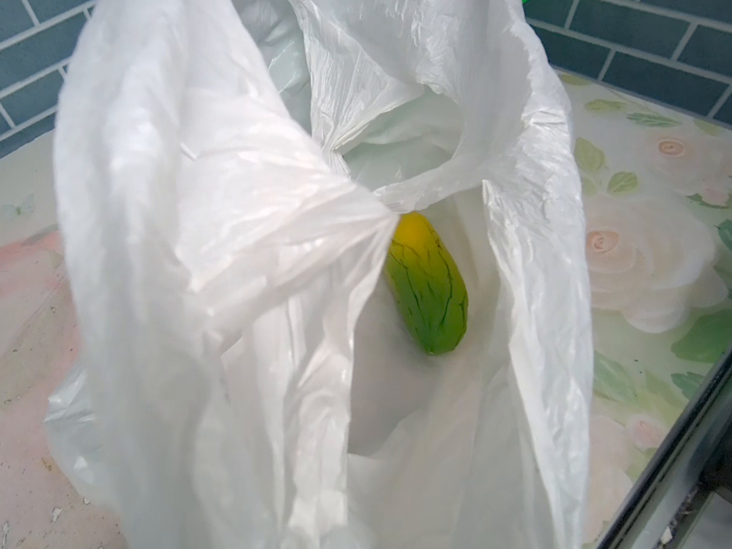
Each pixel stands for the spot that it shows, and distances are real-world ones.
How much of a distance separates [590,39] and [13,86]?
2.407ft

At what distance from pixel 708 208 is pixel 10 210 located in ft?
2.323

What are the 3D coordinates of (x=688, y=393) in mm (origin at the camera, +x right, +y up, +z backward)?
(223, -81, -317)

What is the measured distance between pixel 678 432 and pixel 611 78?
451 millimetres

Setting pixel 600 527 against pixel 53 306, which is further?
pixel 53 306

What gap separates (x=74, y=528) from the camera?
22.4 centimetres

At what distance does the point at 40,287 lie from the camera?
34.2cm

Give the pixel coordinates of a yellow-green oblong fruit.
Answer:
(427, 290)

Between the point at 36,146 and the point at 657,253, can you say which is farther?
the point at 36,146

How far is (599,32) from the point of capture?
585 millimetres

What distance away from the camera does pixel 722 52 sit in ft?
1.740

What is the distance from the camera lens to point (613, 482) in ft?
0.905

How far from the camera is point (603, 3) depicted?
570mm

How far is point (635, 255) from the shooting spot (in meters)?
0.392

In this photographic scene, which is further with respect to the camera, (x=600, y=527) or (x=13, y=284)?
(x=13, y=284)

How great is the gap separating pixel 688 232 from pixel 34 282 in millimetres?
608

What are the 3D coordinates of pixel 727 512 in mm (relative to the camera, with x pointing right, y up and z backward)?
(221, -140, -274)

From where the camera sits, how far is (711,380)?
32.5cm
